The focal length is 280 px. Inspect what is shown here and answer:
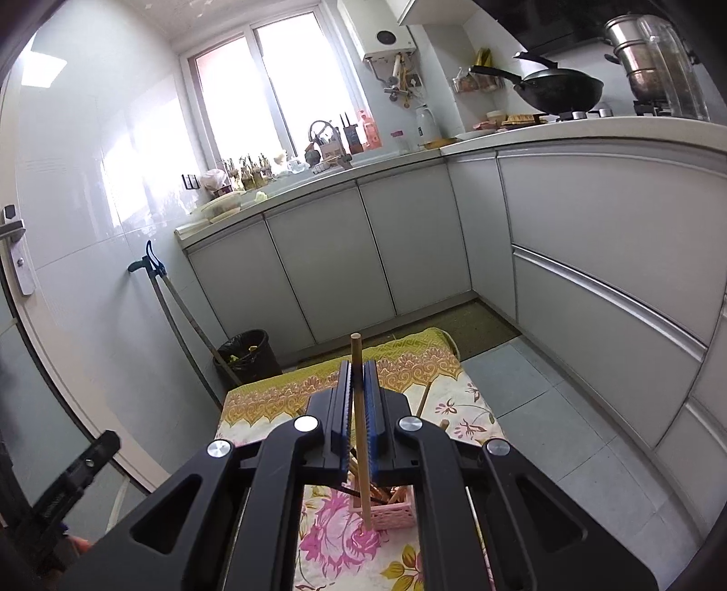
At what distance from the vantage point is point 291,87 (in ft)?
4.605

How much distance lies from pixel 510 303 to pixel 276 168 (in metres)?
1.484

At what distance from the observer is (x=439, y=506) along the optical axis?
4.8 centimetres

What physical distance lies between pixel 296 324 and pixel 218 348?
380 millimetres

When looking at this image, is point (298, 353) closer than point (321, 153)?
Yes

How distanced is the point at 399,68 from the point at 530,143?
3.964 feet

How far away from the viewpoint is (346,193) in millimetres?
1077

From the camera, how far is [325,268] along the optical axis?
3.886 ft

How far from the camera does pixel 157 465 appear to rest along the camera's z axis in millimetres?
418

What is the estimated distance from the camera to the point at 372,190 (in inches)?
42.77

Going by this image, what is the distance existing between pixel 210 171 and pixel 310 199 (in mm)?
877

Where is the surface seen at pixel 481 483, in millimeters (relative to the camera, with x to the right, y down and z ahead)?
(35, 52, 62)

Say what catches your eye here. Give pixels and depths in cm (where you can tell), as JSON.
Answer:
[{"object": "pink basket", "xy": [395, 514], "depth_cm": 27.9}, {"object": "floral cloth", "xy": [336, 537], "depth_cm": 31.3}, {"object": "single wooden chopstick", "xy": [359, 437]}]

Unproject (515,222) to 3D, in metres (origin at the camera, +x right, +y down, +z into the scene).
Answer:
(0.501, -0.249, 0.775)

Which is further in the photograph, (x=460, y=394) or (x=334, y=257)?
(x=334, y=257)

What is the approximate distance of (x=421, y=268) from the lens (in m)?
1.250

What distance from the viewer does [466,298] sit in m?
1.350

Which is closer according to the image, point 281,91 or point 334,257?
point 334,257
